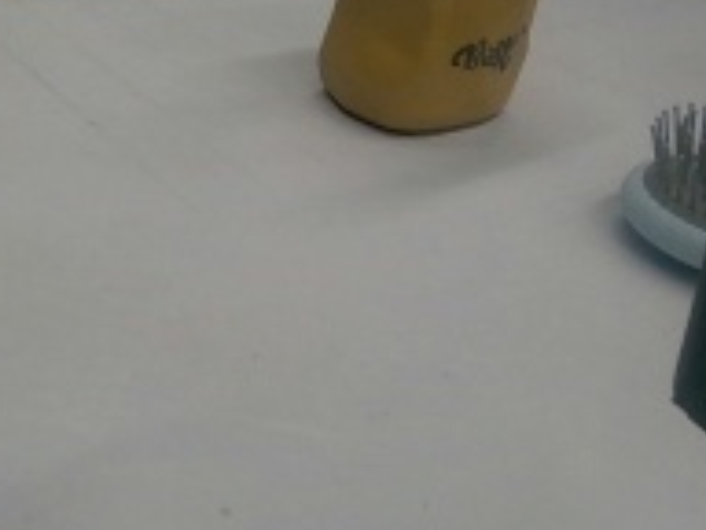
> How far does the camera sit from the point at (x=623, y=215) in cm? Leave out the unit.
29.8
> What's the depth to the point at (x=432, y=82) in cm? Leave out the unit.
30.9
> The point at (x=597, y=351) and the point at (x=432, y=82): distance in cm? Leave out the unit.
12.9
